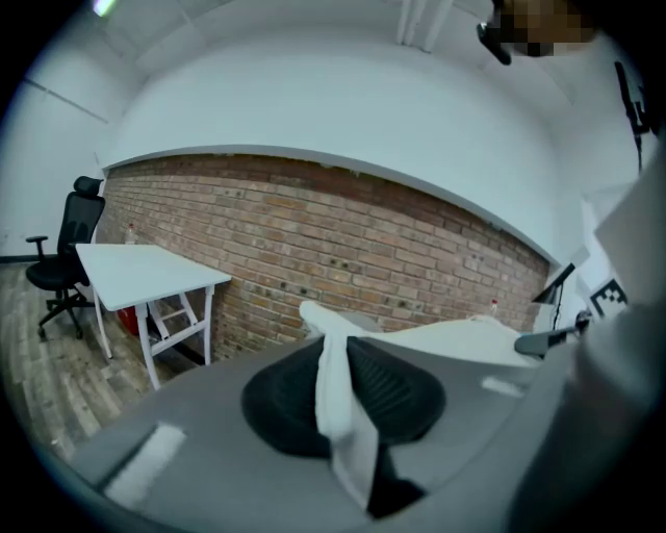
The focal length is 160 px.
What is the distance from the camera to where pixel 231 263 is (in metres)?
0.774

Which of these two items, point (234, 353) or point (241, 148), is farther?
point (234, 353)

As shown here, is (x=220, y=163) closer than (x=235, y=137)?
No

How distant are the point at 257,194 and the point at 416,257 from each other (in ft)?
2.950

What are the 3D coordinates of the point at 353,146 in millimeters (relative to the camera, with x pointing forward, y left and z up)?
(594, -83, 510)

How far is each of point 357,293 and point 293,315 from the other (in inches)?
13.69

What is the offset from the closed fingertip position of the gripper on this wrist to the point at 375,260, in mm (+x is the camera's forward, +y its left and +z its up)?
(645, -192, 62)

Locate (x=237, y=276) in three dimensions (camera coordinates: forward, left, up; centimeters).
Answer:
(77.6, 52.6, -7.6)

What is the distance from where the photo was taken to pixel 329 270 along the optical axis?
0.762 m

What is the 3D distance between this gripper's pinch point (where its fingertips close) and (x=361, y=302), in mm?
684

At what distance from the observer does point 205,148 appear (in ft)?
2.073

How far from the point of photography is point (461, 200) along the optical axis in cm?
61.3

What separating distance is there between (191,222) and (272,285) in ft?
2.242

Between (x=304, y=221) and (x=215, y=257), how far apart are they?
1.832 feet

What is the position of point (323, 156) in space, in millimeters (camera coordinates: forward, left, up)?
(630, 51, 478)

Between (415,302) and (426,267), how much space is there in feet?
0.635

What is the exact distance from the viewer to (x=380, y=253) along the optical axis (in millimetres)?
752

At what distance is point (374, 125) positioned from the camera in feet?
1.920

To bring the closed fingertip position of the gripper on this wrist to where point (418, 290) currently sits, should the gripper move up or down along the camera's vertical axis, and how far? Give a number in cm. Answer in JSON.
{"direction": "down", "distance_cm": 9.6}

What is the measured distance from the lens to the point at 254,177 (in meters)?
0.749

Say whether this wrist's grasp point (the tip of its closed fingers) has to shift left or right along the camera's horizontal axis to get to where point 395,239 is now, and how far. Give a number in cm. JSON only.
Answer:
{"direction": "right", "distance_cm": 29.8}

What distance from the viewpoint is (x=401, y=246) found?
748 millimetres

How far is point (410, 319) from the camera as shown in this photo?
2.506ft

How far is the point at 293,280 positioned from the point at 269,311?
8.89 inches
